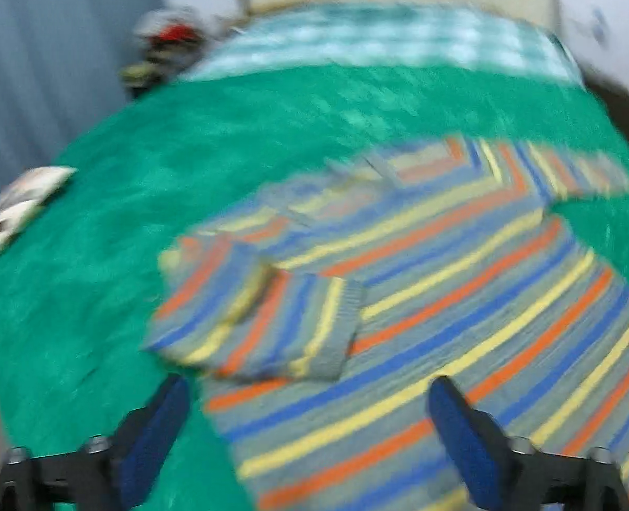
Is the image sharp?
No, it is rather soft and blurry, especially in the background.
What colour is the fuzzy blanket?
Green
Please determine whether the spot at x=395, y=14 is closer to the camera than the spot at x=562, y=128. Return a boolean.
false
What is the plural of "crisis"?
Crises
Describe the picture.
A striped knit top with one sleeve folded over lies on a fuzzy green blanket on a bed, with two dark gripper fingers at the bottom of the view.
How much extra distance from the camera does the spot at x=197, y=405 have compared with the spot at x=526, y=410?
My estimate is 4.2cm.
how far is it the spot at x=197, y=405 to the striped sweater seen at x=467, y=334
About 20.2cm apart.
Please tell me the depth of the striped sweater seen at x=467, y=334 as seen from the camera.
21.2cm, roughly.
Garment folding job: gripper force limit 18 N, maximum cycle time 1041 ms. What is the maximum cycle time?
1041 ms
